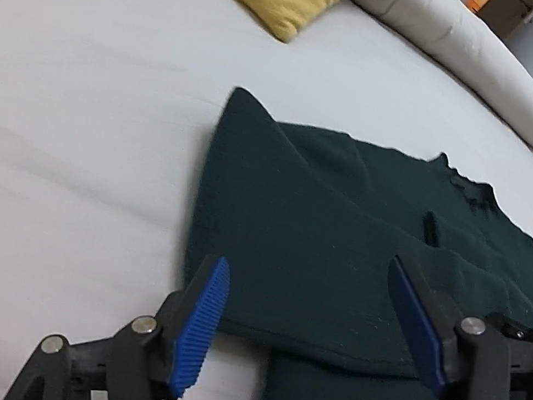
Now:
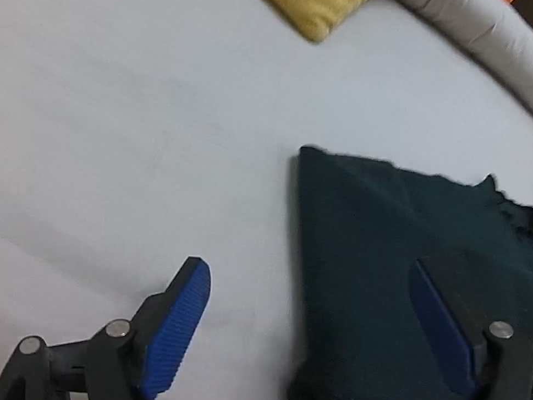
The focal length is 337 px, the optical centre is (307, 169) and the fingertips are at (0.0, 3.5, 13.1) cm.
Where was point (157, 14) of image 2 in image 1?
[153, 13]
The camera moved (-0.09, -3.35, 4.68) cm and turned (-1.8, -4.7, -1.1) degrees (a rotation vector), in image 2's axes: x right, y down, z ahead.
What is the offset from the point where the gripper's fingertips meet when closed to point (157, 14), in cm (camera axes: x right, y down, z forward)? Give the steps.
Match in image 1: (153, 13)
Lens distortion: too large to triangulate
Estimated depth ≈ 23.4 cm
Right of the camera ≈ -12.2 cm
Down from the camera ≈ -12.6 cm
From the fingertips = (right, down, depth) - fingertips = (-12.2, -12.6, 23.4) - (0.0, 3.5, 13.1) = (-12.2, -16.1, 10.3) cm
Between the fingers? no
